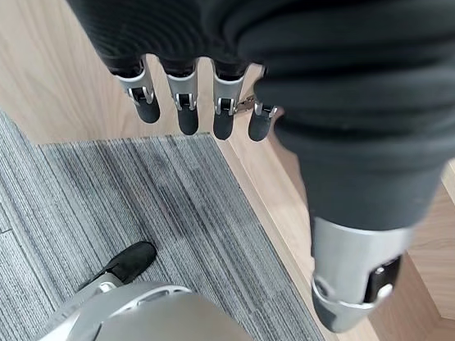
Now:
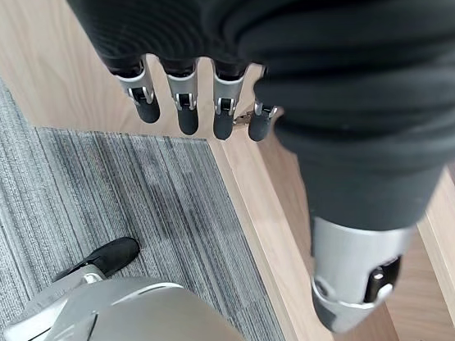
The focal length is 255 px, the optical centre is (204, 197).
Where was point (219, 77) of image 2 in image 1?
on the gripper
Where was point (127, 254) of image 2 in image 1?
[144, 258]
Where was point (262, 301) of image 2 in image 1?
[288, 289]
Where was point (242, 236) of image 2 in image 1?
[259, 226]
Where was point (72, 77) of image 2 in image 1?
[62, 89]
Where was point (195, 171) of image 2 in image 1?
[202, 166]
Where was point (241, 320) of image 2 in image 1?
[269, 310]
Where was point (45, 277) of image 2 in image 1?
[68, 290]
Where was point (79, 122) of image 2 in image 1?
[79, 133]
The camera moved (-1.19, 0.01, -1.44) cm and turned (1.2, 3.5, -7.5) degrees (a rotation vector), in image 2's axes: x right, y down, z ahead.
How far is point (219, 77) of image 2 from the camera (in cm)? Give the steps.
In image 1: it moves with the camera, so can't triangulate
Estimated depth: about 13.6 cm
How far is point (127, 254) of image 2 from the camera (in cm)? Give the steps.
In image 1: (144, 258)
Lens distortion: small
With the camera's turn undone = (144, 258) rotated by (-1.2, -3.5, 7.5) degrees = (119, 255)
Parallax in x = 119 - 127 = -8 px, too small to triangulate
Estimated depth: about 57.0 cm
